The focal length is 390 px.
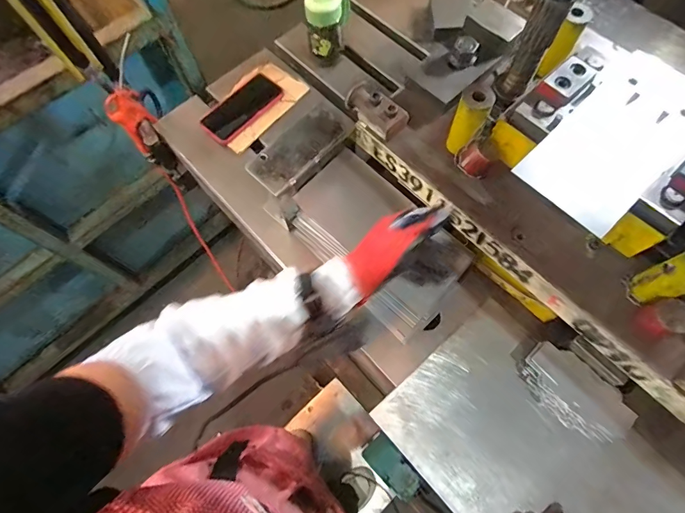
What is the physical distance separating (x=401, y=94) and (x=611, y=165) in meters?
0.306

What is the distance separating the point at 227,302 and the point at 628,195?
18.01 inches

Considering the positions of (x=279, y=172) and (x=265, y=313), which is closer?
(x=265, y=313)

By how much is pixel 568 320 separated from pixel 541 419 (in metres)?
0.167

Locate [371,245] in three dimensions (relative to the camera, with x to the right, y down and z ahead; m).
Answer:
(0.032, -0.012, 0.427)

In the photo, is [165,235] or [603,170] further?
[165,235]

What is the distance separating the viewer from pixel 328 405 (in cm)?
135.2

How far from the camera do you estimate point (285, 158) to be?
58.6 centimetres

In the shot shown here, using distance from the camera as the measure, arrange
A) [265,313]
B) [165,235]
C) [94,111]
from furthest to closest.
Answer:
[165,235], [94,111], [265,313]

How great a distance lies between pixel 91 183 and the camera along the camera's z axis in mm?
1125

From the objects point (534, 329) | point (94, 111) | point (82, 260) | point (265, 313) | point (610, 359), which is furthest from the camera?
point (82, 260)

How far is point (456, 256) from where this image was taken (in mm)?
581

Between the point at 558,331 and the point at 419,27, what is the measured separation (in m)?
0.661

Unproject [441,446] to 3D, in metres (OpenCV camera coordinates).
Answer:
(0.139, 0.266, 0.551)

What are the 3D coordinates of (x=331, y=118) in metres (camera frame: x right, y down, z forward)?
(-0.016, -0.213, 0.606)

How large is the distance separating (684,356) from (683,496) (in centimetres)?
22.1

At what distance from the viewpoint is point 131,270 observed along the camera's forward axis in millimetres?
1524

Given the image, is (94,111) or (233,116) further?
(94,111)

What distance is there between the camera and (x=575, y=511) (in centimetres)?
51.6

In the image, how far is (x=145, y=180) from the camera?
4.025 ft

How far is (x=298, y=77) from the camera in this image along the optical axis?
2.600 ft

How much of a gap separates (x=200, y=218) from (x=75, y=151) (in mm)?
628

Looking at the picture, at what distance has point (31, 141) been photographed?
0.909m
